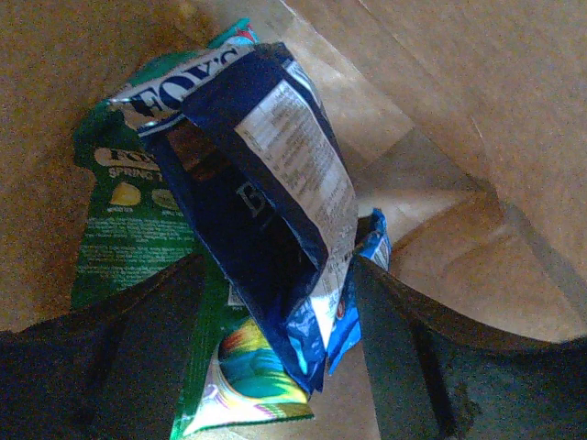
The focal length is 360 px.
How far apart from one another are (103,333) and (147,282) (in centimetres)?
3.8

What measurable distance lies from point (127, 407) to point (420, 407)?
0.066 meters

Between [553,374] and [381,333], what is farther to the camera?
[381,333]

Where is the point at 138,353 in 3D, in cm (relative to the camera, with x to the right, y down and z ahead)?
(-3.8, 3.3, 8.9)

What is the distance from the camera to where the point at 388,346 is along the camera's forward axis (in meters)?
0.096

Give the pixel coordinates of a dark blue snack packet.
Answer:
(262,182)

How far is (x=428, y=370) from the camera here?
0.223ft

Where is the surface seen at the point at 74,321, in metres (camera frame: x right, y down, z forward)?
(-0.050, 0.023, 0.082)

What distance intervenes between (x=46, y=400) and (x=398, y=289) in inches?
3.48

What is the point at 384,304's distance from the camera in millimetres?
103

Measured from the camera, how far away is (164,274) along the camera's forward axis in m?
0.118

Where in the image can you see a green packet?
(116, 228)

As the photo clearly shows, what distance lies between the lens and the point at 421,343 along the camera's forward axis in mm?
74

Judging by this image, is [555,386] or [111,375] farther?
[111,375]

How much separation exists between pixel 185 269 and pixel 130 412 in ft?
0.167

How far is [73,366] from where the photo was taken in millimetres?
63

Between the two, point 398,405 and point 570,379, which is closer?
point 570,379

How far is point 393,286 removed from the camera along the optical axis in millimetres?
109

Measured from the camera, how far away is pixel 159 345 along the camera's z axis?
0.101 m
